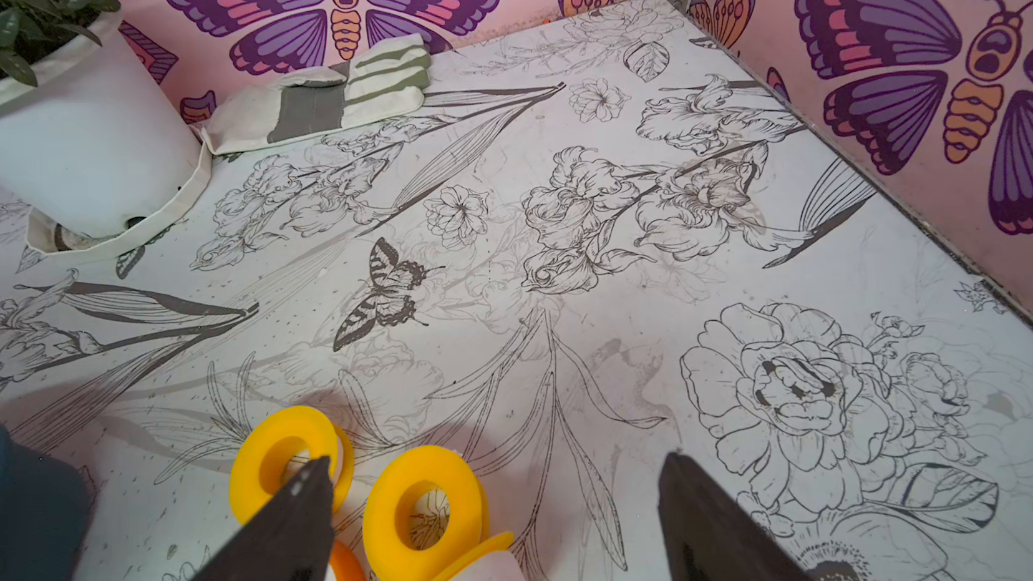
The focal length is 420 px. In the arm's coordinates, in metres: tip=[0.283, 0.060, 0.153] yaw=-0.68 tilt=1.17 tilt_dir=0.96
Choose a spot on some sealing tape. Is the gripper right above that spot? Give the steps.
Sealing tape: at (429, 467)
Where the gripper would land: (544, 558)
Error right in the picture ≈ -0.055 m
Error up in the picture ≈ 0.034 m
Picture right, in the arm's axes = (cos(yaw), sin(yaw)) = (cos(-0.68), sin(-0.68)) = (0.778, -0.629)
Picture up, in the arm's axes = (-sin(yaw), cos(yaw)) = (0.629, 0.778)
Move = error right × picture right + error up × picture up = -0.055 × (0.778, -0.629) + 0.034 × (0.629, 0.778) = (-0.021, 0.061) m
New position = tip + move = (0.283, 0.060) + (-0.021, 0.061) = (0.262, 0.121) m
Distance to move = √((-0.021)² + 0.061²) = 0.065 m
Lined up (within 0.02 m)? 0.065 ≥ 0.02, so no
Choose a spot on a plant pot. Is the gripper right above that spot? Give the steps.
Plant pot: at (88, 145)
Where the gripper would land: (544, 558)
Error right in the picture ≈ -0.335 m
Error up in the picture ≈ 0.243 m
Picture right, in the arm's axes = (cos(yaw), sin(yaw)) = (cos(-0.68), sin(-0.68)) = (0.778, -0.629)
Picture up, in the arm's axes = (-sin(yaw), cos(yaw)) = (0.629, 0.778)
Move = error right × picture right + error up × picture up = -0.335 × (0.778, -0.629) + 0.243 × (0.629, 0.778) = (-0.108, 0.400) m
New position = tip + move = (0.283, 0.060) + (-0.108, 0.400) = (0.175, 0.460) m
Distance to move = √((-0.108)² + 0.400²) = 0.414 m
Lined up (within 0.02 m)? 0.414 ≥ 0.02, so no
